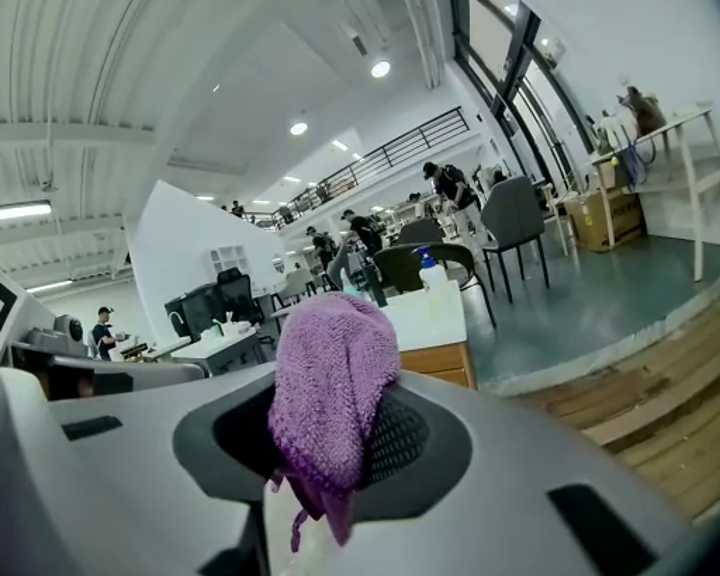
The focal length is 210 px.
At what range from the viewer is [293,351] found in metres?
0.08

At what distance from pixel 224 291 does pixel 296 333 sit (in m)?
3.12

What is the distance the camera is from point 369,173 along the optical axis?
593.6 centimetres

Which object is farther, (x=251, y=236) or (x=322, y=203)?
(x=322, y=203)

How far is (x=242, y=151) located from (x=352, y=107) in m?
3.39

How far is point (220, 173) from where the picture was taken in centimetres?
483.8

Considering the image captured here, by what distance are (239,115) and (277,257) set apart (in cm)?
384.8

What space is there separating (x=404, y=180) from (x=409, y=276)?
5.65m

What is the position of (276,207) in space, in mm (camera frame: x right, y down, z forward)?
(-2871, -2794, 6610)

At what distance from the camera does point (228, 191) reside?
5.28m

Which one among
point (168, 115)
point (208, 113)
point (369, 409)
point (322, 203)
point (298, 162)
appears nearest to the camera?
point (369, 409)

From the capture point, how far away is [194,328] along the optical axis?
2.40 meters

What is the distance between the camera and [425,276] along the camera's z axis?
1.649ft

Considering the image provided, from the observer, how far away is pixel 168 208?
9.165 ft

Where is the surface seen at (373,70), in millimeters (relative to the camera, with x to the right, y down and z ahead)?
(545, -5246, 3672)

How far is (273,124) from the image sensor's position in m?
4.27

